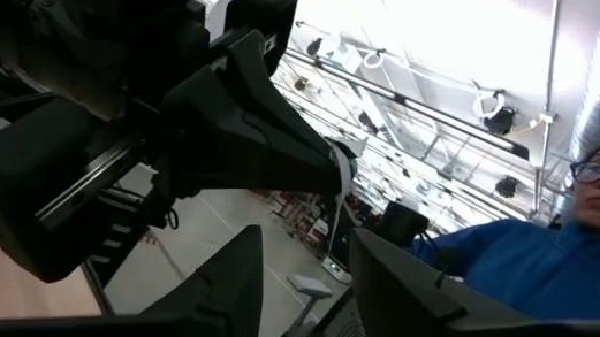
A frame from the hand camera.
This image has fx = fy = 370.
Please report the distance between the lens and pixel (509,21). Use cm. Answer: 298.9 centimetres
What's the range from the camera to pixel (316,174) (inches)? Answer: 6.3 inches
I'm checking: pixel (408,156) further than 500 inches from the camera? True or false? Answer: false
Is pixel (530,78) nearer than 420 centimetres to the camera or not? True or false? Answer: true
